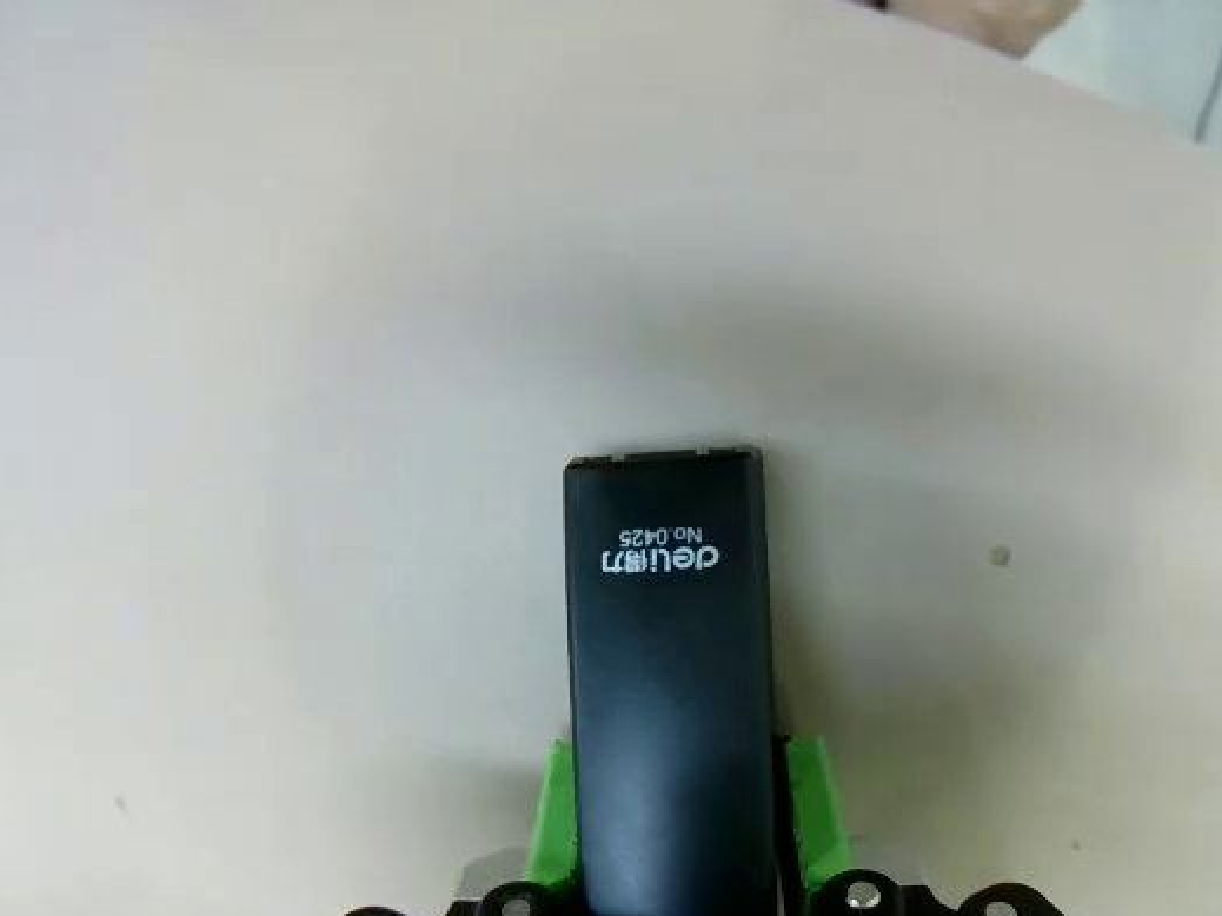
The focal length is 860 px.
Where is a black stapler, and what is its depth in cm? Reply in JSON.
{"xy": [674, 684], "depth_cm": 11.9}
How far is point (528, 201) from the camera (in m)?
0.146
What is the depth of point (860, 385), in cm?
14.4
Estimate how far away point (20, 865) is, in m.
0.179
